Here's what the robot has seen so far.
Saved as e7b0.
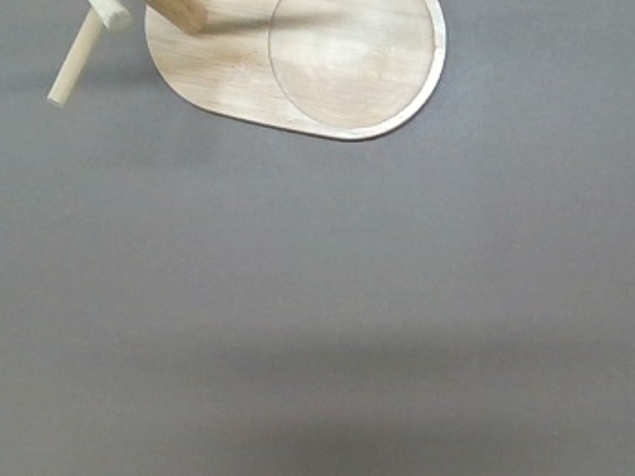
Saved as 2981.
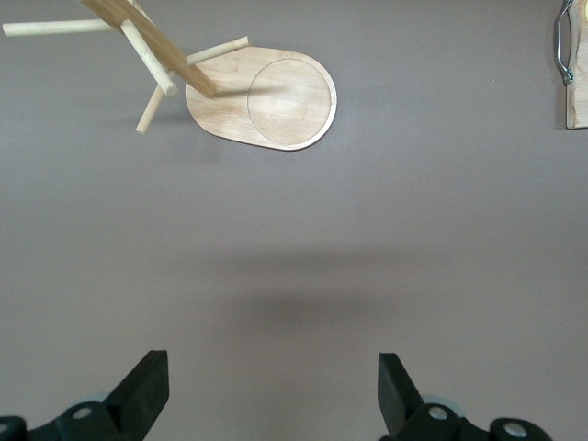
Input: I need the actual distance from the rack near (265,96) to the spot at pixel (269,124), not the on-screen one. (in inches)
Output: 1.6 inches
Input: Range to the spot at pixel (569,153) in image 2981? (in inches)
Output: 20.0 inches
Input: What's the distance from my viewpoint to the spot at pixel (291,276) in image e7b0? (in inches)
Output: 21.4 inches
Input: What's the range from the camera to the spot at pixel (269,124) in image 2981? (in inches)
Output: 20.3 inches
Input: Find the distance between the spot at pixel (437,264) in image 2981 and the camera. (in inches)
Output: 21.2 inches
